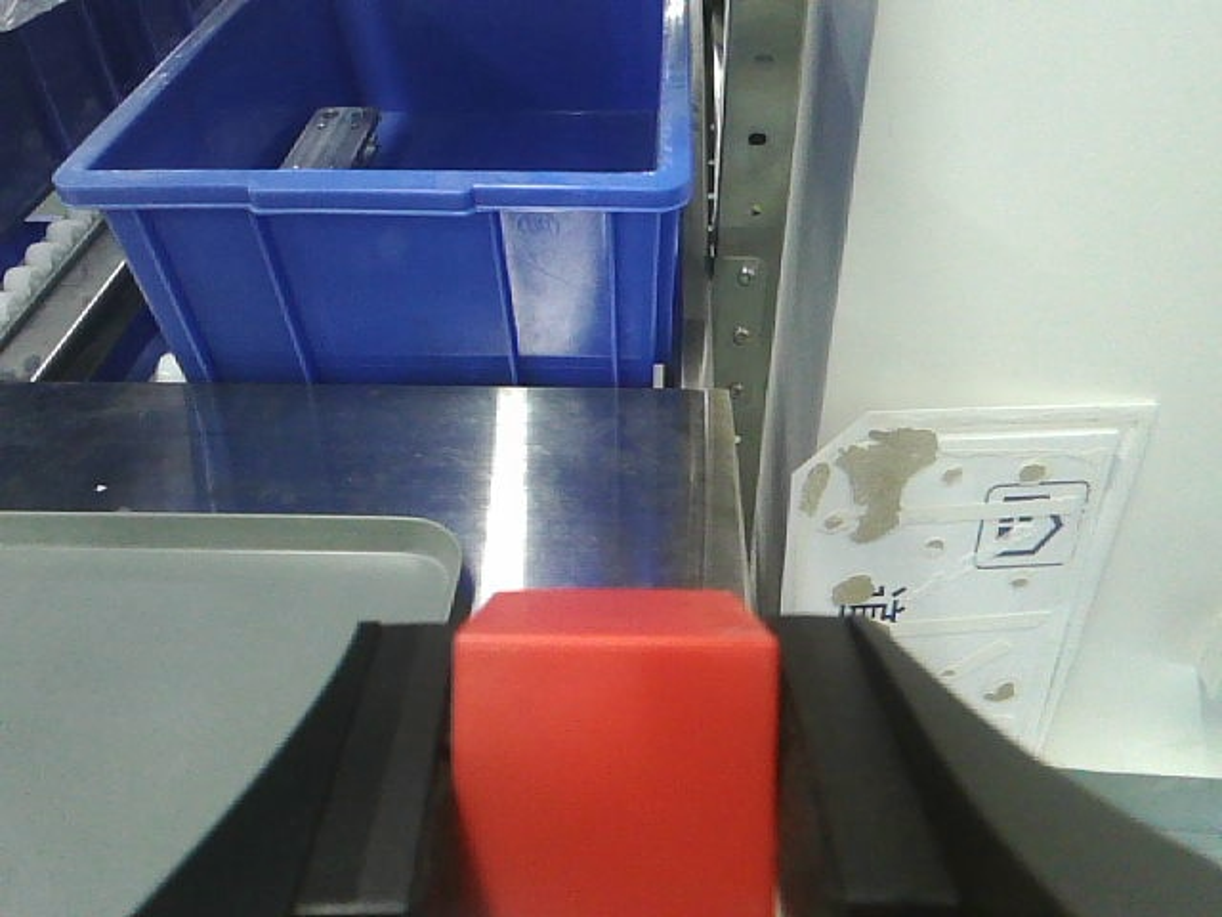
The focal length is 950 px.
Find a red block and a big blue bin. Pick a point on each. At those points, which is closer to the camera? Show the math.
Red block: pixel (617, 711), depth ≈ 9.2 cm
Big blue bin: pixel (503, 243), depth ≈ 53.3 cm
Depths: 9.2 < 53.3
Answer: red block
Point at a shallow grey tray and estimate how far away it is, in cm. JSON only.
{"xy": [172, 644], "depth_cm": 42.0}
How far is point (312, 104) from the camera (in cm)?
83.7
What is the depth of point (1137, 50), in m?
0.668
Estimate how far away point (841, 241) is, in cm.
76.1
